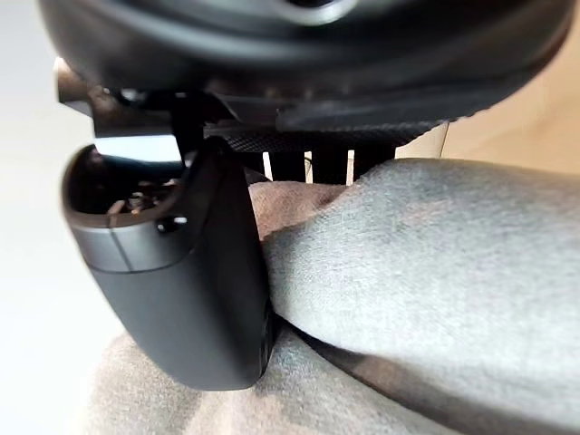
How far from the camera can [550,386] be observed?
0.163ft

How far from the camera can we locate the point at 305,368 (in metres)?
0.08

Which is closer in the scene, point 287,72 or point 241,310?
point 287,72

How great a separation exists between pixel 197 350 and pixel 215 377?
0.01 m

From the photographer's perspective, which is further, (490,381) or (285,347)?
(285,347)

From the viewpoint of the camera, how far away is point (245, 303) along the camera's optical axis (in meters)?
0.07

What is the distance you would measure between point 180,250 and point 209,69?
3.3 centimetres

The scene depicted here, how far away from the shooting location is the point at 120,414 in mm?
91

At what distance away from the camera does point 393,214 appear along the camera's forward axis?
2.52 inches

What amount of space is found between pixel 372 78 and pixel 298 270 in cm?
4.8

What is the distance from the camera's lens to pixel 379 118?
0.06 meters

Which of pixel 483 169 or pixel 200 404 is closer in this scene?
pixel 483 169

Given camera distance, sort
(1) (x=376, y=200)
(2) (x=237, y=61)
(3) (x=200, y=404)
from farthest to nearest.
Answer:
(3) (x=200, y=404) > (1) (x=376, y=200) > (2) (x=237, y=61)

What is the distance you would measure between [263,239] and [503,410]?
2.67 inches

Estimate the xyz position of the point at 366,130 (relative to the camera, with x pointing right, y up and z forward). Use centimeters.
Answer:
(1.9, 2.4, 7.2)

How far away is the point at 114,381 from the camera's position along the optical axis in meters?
0.10

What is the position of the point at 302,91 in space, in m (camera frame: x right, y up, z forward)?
(0.001, 0.024, 0.051)

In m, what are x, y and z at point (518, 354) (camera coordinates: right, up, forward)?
(0.042, -0.025, 0.051)

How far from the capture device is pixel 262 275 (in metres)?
0.08

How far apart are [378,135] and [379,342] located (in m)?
0.05

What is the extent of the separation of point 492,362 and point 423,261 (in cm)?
2.3

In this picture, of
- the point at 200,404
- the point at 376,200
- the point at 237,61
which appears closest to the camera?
the point at 237,61

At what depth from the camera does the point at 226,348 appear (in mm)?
66
